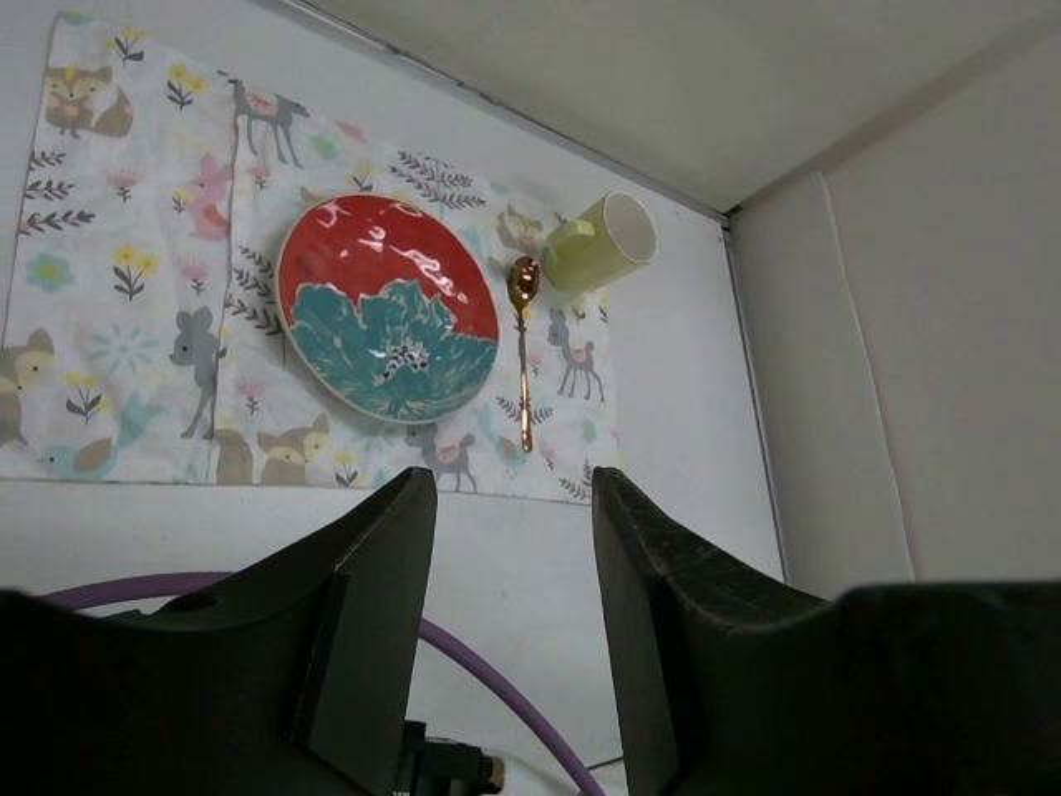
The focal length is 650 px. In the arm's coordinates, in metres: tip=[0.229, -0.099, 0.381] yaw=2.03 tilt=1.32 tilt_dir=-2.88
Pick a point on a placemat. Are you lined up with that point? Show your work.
Placemat: at (150, 365)
Going straight down, the gripper lands at: (176, 592)
Gap right in the image ≈ -0.043 m
Gap up in the image ≈ 0.152 m
Image right, in the arm's axes = (cos(yaw), sin(yaw)) = (cos(2.03), sin(2.03)) = (-0.443, 0.896)
Image up, in the arm's axes = (-sin(yaw), cos(yaw)) = (-0.896, -0.443)
Move = gap right · image right + gap up · image up = -0.043 · (-0.443, 0.896) + 0.152 · (-0.896, -0.443) = (-0.117, -0.106) m
New position = tip + move = (0.229, -0.099) + (-0.117, -0.106) = (0.112, -0.205) m
Distance to move = √((-0.117)² + (-0.106)²) = 0.158 m
Lined up (within 0.02 m)? 0.158 ≥ 0.02, so no
